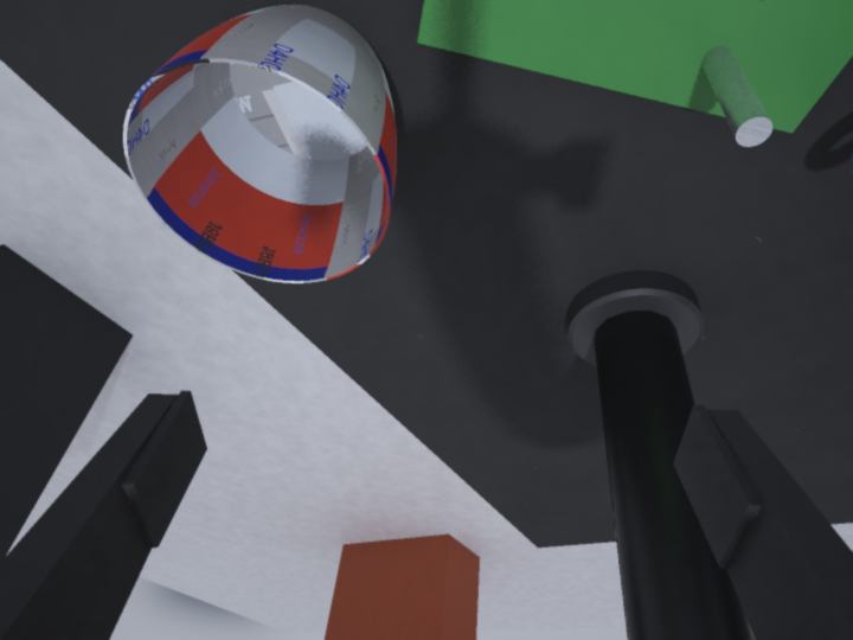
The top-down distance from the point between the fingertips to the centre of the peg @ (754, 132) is 108 millimetres.
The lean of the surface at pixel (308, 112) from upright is 90 deg.
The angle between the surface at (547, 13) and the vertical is 90 deg.
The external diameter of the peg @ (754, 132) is 13 millimetres.
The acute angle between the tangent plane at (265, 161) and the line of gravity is 15 deg.
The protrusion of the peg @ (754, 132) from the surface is 61 millimetres.
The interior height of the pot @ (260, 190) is 86 millimetres.
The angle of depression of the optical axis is 40 deg.
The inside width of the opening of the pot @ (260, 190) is 110 millimetres.
